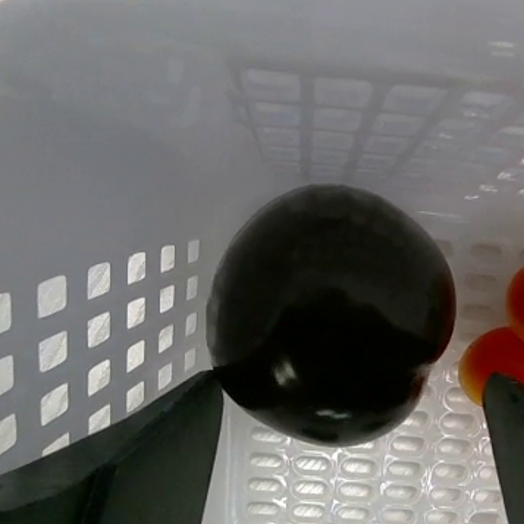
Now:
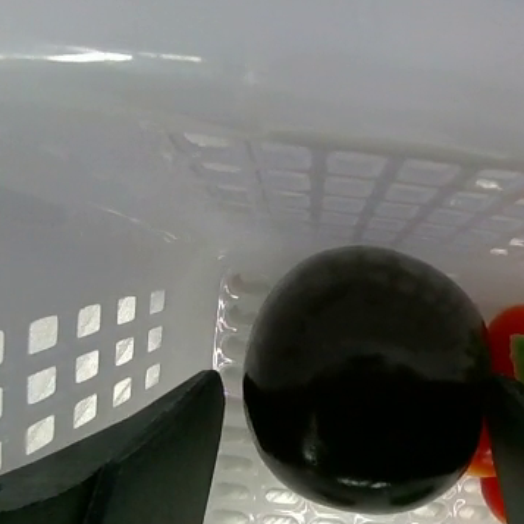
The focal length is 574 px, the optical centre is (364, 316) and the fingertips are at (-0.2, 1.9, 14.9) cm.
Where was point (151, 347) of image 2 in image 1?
[190, 295]
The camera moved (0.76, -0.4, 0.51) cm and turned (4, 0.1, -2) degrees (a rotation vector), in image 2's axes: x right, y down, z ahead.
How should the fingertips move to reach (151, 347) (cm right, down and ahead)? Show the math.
Same point in image 1: (190, 295)
Lens distortion: small
With the camera's turn undone = (190, 295) rotated by (-4, -0.1, 2) degrees = (189, 329)
Parallax in x = 189 - 151 = 38 px
Pixels from centre = 189 - 364 = -175 px
Depth = (focal length · move right - pixels from centre · move ahead) / parallax = (574 · 0.76 - (-175) · 0.51) / 38 = (436.24 - (-89.25)) / 38 = 525.49 / 38 = 13.8 cm
Right of the camera = (x - centre x) · depth / focal length = (151 - 364) · 13.8 / 574 = -5.1 cm
Down from the camera = (y - centre y) · depth / focal length = (347 - 316) · 13.8 / 574 = 0.7 cm
From the fingertips = (right, down, depth) - fingertips = (-5.1, 0.7, 13.8) - (-0.2, 1.9, 14.9) = (-4.9, -1.2, -1.1) cm
Between the fingers? maybe
